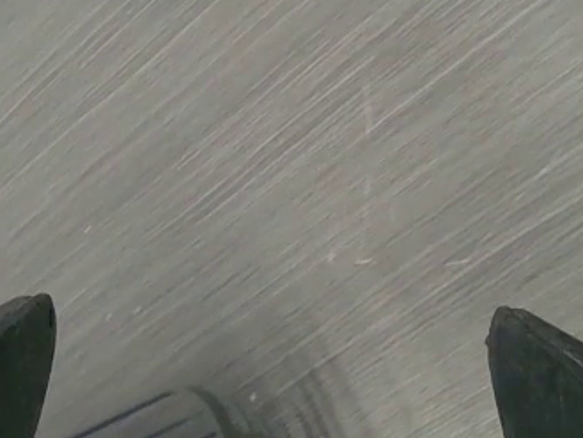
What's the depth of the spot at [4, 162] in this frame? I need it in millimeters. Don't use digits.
Five hundred seventeen millimetres
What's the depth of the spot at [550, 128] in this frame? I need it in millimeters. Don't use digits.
Three hundred sixty-nine millimetres
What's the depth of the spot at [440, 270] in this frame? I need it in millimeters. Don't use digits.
Three hundred eighty-two millimetres
